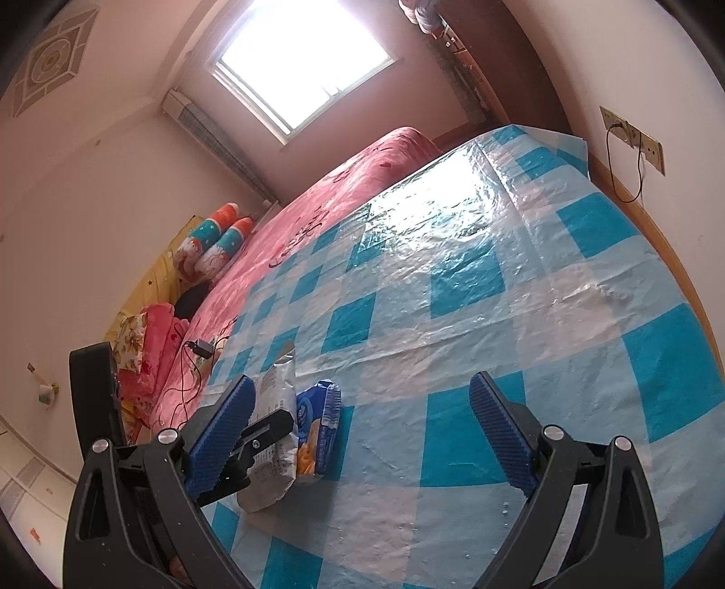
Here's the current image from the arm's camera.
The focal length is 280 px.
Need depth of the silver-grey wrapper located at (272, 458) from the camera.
~161 mm.
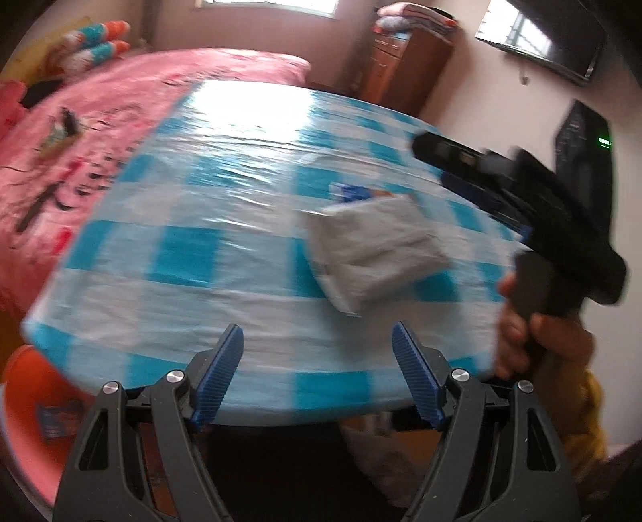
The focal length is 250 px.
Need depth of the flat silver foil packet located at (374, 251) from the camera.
~193 mm.
